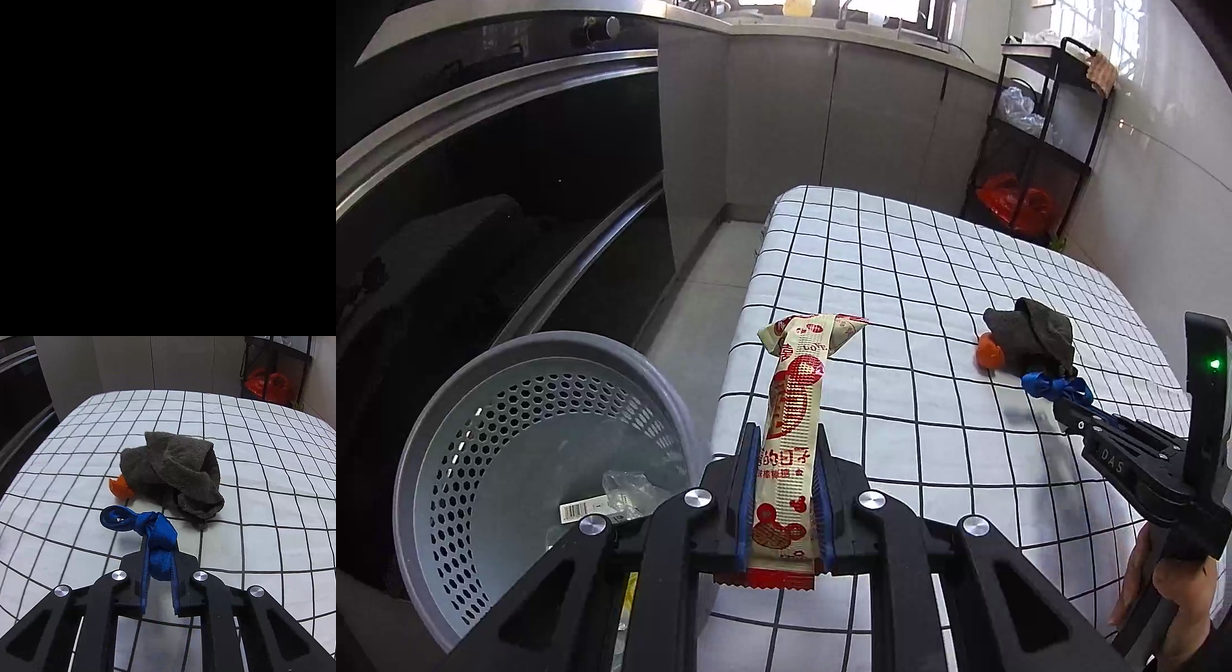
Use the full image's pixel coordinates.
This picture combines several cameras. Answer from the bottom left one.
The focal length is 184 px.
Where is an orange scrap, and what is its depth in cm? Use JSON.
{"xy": [120, 487], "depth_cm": 17.5}
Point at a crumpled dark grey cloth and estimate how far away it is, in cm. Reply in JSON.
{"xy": [178, 474], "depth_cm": 13.6}
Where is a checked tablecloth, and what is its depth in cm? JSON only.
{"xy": [276, 504], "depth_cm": 17.1}
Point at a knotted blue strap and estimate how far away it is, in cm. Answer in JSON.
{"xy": [154, 525], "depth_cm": 11.1}
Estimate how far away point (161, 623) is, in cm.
11.2
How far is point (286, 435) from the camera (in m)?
0.259
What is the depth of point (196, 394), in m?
0.362
